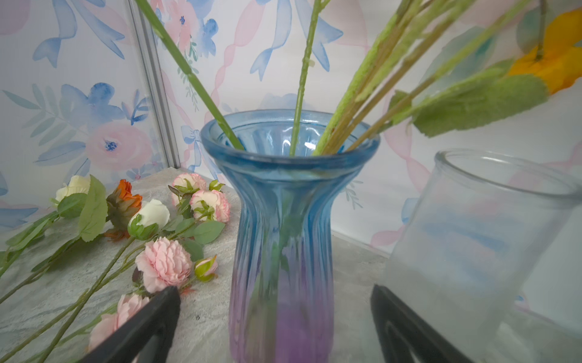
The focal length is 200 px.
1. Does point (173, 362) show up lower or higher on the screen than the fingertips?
Lower
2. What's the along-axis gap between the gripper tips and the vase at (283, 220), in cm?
3.6 cm
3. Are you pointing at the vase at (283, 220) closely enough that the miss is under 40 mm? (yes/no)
Yes
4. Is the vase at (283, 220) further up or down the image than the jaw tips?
Up
